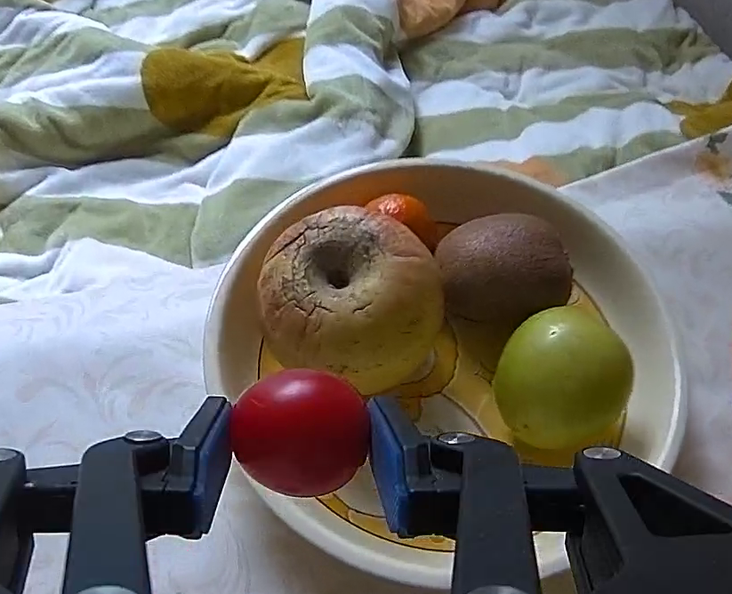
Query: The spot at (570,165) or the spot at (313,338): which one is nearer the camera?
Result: spot at (313,338)
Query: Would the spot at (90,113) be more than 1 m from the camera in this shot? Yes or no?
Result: no
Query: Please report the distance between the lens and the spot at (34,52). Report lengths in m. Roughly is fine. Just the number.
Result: 0.65
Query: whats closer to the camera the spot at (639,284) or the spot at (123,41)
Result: spot at (639,284)
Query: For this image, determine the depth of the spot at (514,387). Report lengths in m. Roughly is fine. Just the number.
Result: 0.24
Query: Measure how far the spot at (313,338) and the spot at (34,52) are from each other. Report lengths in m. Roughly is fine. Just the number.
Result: 0.62
